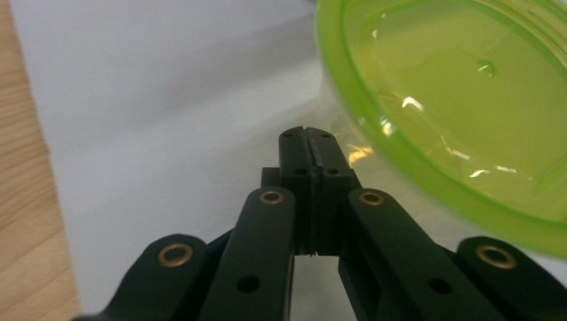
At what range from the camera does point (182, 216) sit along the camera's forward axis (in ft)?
0.377

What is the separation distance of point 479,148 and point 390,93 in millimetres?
49

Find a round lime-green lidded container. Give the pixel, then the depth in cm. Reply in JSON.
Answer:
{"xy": [465, 113], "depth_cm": 14.9}

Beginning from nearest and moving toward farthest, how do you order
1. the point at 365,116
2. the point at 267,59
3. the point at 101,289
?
the point at 101,289, the point at 365,116, the point at 267,59

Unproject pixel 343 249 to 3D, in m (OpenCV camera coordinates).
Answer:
(0.016, 0.024, 0.079)

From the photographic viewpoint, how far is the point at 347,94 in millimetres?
131

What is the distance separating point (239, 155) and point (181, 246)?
6.9 centimetres

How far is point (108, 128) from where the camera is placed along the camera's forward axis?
4.97 inches

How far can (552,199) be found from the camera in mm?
129

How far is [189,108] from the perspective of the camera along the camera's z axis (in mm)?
134

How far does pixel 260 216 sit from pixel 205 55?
10.8 cm

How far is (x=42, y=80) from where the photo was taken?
0.434 ft

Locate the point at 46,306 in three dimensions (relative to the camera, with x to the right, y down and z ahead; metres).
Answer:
(-0.086, 0.053, 0.107)

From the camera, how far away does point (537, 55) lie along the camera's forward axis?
0.580 feet

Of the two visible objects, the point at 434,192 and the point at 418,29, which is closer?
the point at 434,192

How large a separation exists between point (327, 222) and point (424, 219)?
53mm

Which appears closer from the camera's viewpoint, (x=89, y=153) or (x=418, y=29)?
(x=89, y=153)

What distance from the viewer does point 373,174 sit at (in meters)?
0.122
